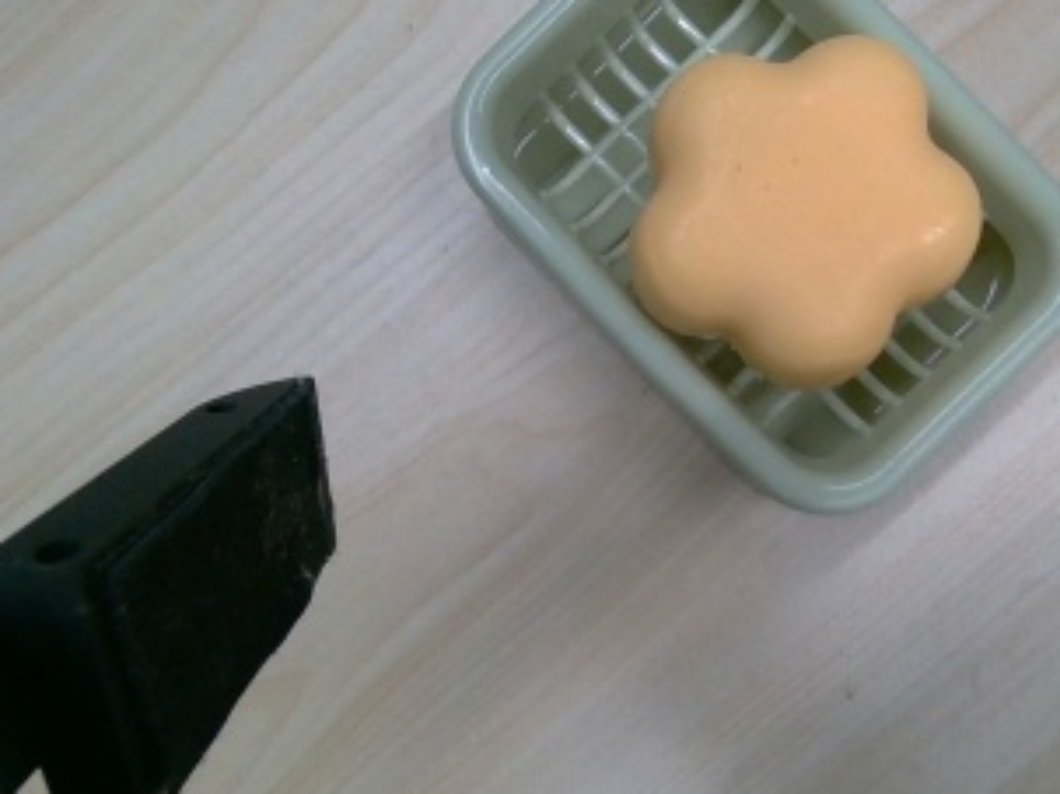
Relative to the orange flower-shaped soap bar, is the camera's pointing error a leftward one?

yes

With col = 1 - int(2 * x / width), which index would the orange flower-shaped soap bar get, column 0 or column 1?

column 0

